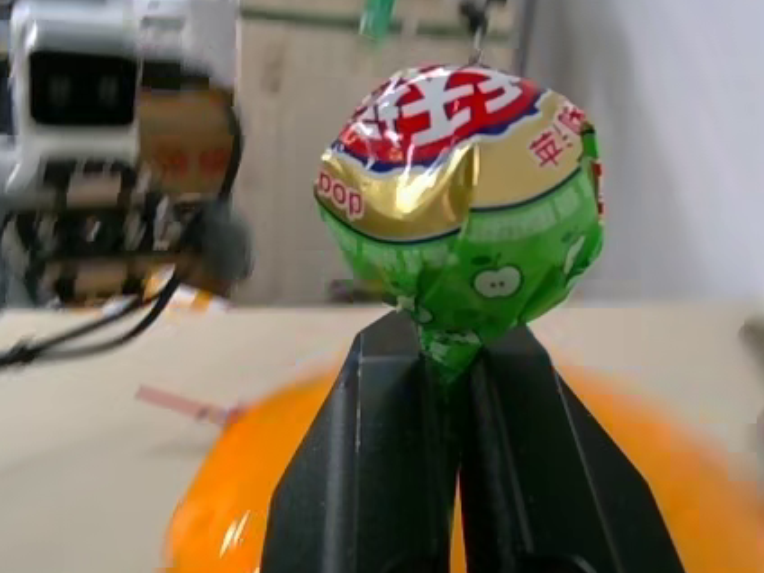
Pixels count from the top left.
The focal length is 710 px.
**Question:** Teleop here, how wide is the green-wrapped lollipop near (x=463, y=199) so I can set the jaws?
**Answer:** about 2.9 cm

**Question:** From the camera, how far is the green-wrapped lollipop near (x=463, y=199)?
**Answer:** about 6.7 cm

